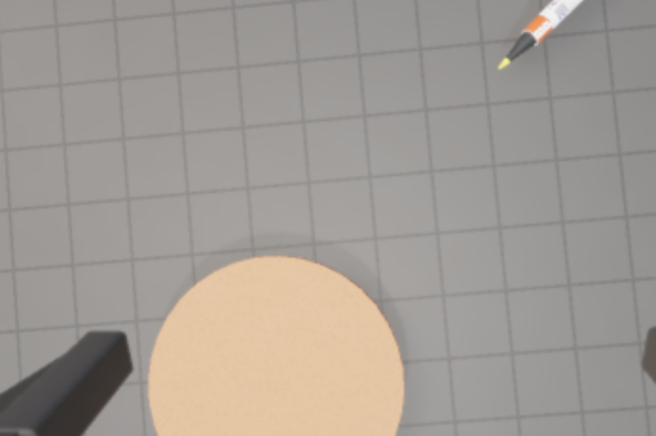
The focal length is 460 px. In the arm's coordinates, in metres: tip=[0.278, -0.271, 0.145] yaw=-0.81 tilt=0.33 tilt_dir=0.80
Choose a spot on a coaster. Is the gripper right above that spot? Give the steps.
Coaster: pixel (275, 385)
Where the gripper would land: (386, 284)
Error right in the image ≈ -0.044 m
Error up in the image ≈ -0.038 m
Image right, in the arm's axes = (cos(yaw), sin(yaw)) = (cos(-0.81), sin(-0.81)) = (0.689, -0.724)
Image up, in the arm's axes = (-sin(yaw), cos(yaw)) = (0.724, 0.689)
Move = error right * image right + error up * image up = -0.044 * (0.689, -0.724) + (-0.038) * (0.724, 0.689) = (-0.058, 0.006) m
Goal = tip + move = (0.278, -0.271) + (-0.058, 0.006) = (0.220, -0.265) m
Distance to move = sqrt((-0.058)^2 + 0.006^2) = 0.058 m
Lined up (within 0.02 m)? 0.058 >= 0.02, so no
